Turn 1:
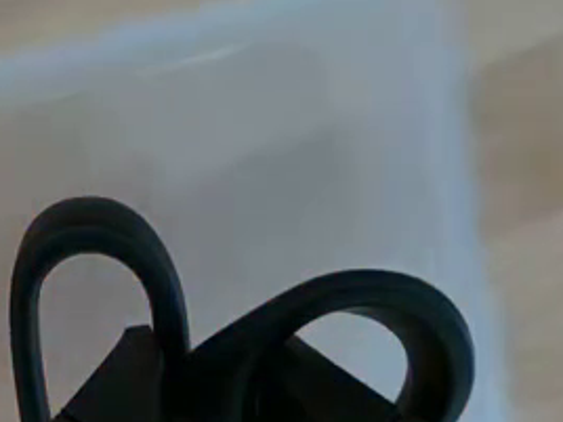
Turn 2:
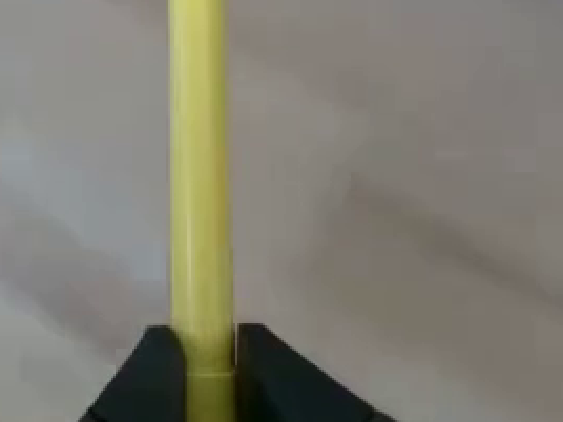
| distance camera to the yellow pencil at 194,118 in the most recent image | 9.3 cm |
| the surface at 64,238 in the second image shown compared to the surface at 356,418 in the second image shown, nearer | the surface at 356,418 in the second image shown |
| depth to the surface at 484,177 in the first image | 19.9 cm |
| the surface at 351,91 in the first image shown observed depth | 17.5 cm |
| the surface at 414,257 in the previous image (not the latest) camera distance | 19.3 cm |
